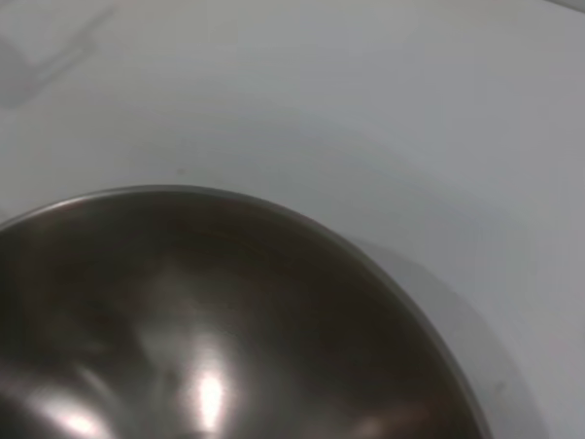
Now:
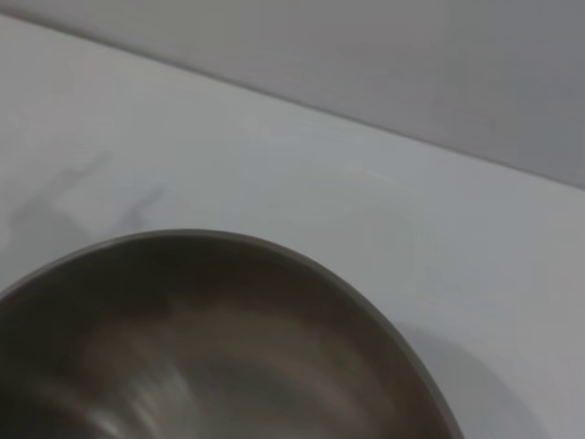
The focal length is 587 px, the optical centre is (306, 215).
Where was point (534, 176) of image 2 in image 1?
[572, 9]
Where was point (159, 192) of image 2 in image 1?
[120, 15]
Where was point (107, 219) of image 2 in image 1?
[58, 46]
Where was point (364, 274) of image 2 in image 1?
[366, 119]
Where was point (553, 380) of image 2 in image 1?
[576, 241]
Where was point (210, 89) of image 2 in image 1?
out of view
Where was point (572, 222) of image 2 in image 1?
out of view
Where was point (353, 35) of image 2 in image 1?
out of view
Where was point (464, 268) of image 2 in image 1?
[483, 114]
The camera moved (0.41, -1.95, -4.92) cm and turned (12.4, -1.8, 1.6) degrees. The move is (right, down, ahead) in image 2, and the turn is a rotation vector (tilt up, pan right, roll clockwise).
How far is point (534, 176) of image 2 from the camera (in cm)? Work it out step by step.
In image 1: (572, 9)
Lens distortion: small
Corrected for the turn = (572, 9) rotated by (-12.4, 1.8, -1.6) degrees = (576, 135)
Shift in x = 576 - 534 = 42 px
Pixels from centre = 576 - 306 = 270 px
Depth = (focal length * move right - pixels from centre * move ahead) / shift = (587 * 0.41 - 270 * (-4.92)) / 42 = (240.67 - (-1328.4)) / 42 = 1569.07 / 42 = 37.4 cm
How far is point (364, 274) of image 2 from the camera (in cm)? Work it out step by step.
In image 1: (366, 119)
Lens distortion: small
Corrected for the turn = (366, 119) rotated by (-12.4, 1.8, -1.6) degrees = (383, 245)
Shift in y = 245 - 274 = -29 px
Pixels from centre = 245 - 215 = 30 px
Depth = (focal length * move down - pixels from centre * move ahead) / shift = (587 * (-1.95) - 30 * (-4.92)) / (-29) = (-1144.65 - (-147.6)) / (-29) = -997.05 / (-29) = 34.4 cm
